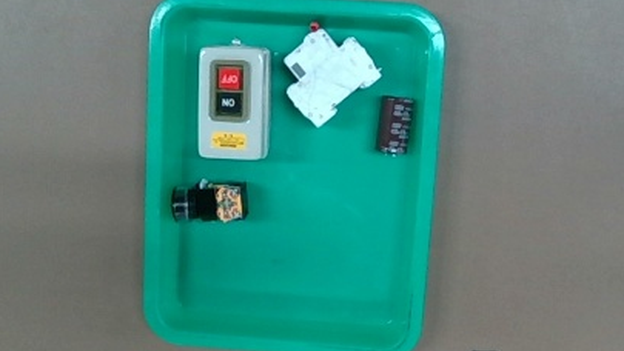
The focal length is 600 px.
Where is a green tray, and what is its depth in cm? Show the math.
Position in the image: (321, 271)
Endpoints: (146, 166), (434, 184)
Size in the image = √((434 - 146)² + (184 - 166)²) = 289 px
Actual size ≈ 26.3 cm
Depth = focal length · actual size / size in the image = 600 · 26.3 / 289 = 54.6 cm
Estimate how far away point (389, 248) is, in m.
0.575
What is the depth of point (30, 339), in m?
0.609
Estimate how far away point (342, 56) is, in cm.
52.3
